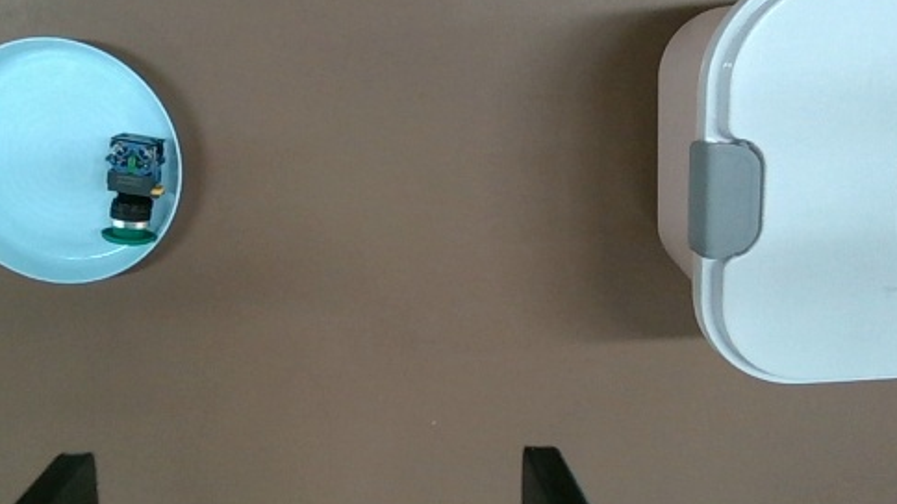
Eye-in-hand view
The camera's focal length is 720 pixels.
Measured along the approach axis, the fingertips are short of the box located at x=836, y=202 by 22.5 centimetres.
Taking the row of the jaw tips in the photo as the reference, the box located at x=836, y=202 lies above it.
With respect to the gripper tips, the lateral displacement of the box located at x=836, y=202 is 26.7 centimetres right.
